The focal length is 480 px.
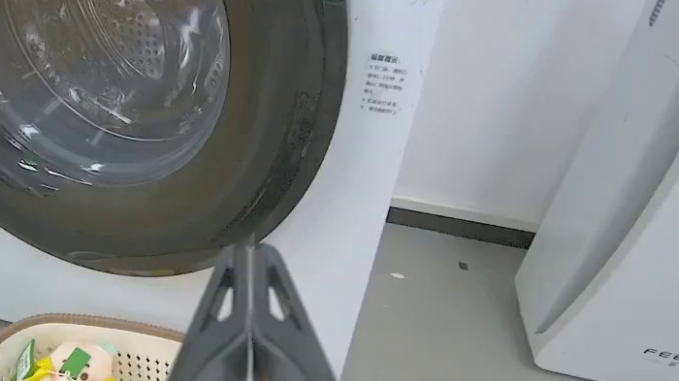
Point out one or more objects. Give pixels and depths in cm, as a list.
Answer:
- door [302,128]: 38.0 cm

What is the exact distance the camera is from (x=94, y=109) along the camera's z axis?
18.84 inches

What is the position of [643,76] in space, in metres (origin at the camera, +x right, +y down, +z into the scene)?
(0.356, -0.134, 0.649)

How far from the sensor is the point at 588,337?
730 mm

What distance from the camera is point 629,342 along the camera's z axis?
0.72 metres

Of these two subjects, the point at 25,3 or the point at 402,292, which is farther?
the point at 402,292

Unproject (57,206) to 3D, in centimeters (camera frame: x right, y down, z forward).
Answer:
(-30.3, 1.6, 46.6)

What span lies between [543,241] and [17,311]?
2.745ft

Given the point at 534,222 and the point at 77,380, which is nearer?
the point at 77,380

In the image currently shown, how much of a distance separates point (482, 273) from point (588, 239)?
0.977 ft

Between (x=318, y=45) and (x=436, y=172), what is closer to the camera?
(x=318, y=45)

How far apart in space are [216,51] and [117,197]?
18.2 centimetres

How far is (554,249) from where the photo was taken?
0.80 metres

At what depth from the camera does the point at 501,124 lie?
3.069 ft

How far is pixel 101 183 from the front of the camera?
477 mm

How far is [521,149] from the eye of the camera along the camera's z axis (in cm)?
95.7

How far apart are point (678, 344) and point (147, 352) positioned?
2.316ft

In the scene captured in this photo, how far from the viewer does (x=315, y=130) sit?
0.38 meters
